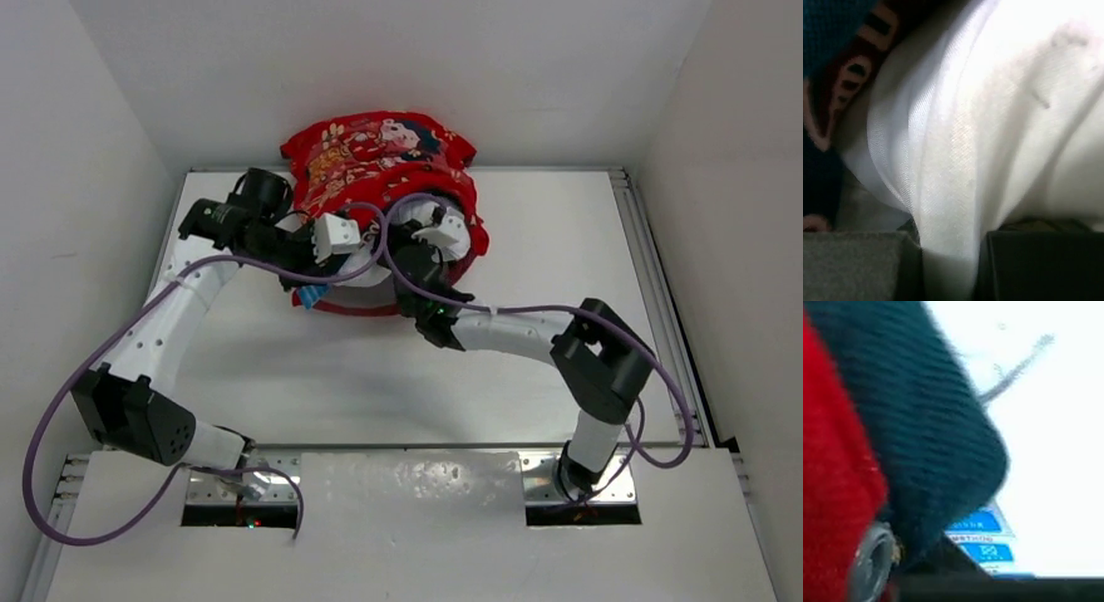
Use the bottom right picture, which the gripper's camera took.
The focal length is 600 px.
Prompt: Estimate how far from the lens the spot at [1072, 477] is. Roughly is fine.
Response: 37 cm

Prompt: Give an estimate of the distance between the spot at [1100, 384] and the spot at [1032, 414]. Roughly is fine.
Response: 4 cm

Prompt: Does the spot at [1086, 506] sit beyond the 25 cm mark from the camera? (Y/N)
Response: Y

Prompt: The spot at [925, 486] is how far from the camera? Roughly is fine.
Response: 11 cm

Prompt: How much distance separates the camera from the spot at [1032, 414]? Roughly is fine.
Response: 36 cm

